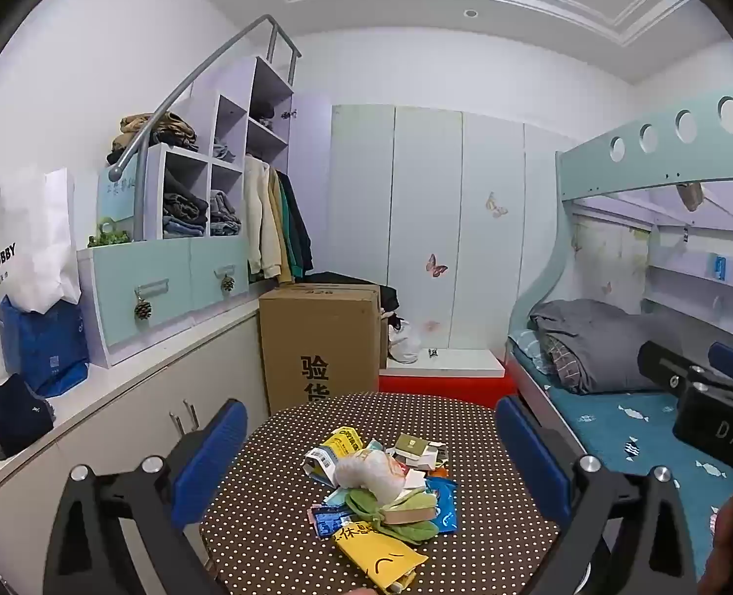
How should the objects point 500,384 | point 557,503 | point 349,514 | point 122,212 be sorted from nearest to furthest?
point 557,503, point 349,514, point 122,212, point 500,384

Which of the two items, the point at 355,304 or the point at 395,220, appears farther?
the point at 395,220

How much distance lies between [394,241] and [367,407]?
1.243m

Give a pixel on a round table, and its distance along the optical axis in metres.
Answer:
(279, 550), 0.252 metres

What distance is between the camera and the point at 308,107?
4.948ft

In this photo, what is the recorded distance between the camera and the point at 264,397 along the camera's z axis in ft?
3.827

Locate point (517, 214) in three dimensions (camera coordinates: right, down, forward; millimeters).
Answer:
(884, -500, 1581)

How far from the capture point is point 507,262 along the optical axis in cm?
164.2

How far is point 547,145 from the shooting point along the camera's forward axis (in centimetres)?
145.9

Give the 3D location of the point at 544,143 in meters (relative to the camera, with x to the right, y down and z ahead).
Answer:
(1.092, -0.972, 1.460)

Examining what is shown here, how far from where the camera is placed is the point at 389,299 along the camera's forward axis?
159.3cm

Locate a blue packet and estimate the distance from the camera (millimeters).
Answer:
(445, 506), 324 millimeters

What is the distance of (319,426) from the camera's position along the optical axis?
0.523 metres

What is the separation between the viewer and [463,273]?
5.544 feet

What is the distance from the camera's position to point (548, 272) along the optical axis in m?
1.600

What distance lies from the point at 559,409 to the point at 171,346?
4.643ft

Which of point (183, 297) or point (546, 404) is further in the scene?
point (546, 404)

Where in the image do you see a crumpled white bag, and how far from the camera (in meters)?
(367,469), 0.325 meters

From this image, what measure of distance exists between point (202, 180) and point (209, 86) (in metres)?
0.595

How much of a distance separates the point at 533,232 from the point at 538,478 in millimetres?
1843

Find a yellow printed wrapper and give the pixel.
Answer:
(381,561)
